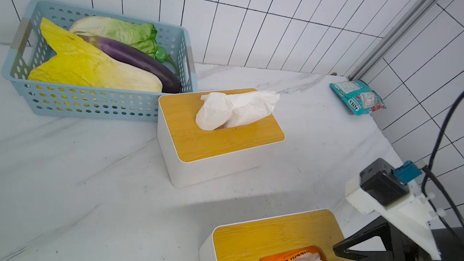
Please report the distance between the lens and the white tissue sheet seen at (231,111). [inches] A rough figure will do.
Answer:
13 inches
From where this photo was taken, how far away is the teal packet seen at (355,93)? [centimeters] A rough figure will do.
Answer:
69 centimeters
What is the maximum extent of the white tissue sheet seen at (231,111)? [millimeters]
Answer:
119 millimeters
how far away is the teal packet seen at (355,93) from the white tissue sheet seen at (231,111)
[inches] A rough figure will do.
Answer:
22 inches
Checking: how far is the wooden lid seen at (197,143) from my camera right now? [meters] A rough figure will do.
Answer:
0.35 meters
